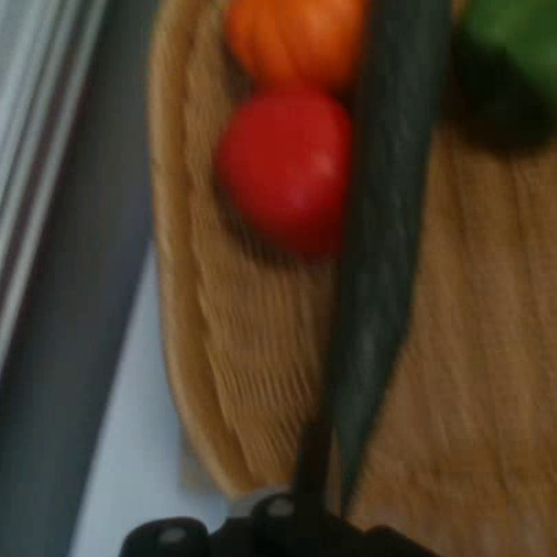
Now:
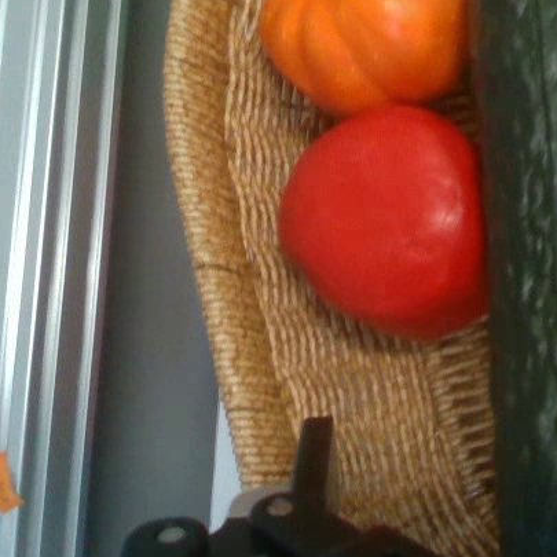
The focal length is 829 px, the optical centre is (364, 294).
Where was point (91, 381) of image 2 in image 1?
[17, 294]
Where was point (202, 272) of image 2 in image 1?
[155, 169]
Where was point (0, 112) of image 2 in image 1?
out of view
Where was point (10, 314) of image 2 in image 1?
out of view
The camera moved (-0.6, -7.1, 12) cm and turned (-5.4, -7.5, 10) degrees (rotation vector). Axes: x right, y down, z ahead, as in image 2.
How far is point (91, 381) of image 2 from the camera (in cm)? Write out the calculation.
Same point in image 1: (17, 294)
Lens distortion: small
Corrected for the turn = (17, 294) rotated by (5.4, 7.5, -10) degrees = (136, 266)
Shift in y = 266 - 381 = -115 px
Pixels from centre = 266 - 294 = -28 px
Depth = (focal length × move down - pixels from centre × move ahead) / shift = (829 × (-7.1) - (-28) × 12) / (-115) = (-5885.9 - (-336)) / (-115) = -5549.9 / (-115) = 48.3 cm
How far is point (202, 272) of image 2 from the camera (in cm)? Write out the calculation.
Same point in image 1: (155, 169)
Lens distortion: small
Corrected for the turn = (155, 169) rotated by (5.4, 7.5, -10) degrees = (239, 121)
Shift in y = 121 - 272 = -151 px
Pixels from centre = 121 - 294 = -173 px
Depth = (focal length × move down - pixels from centre × move ahead) / shift = (829 × (-7.1) - (-173) × 12) / (-151) = (-5885.9 - (-2076)) / (-151) = -3809.9 / (-151) = 25.2 cm
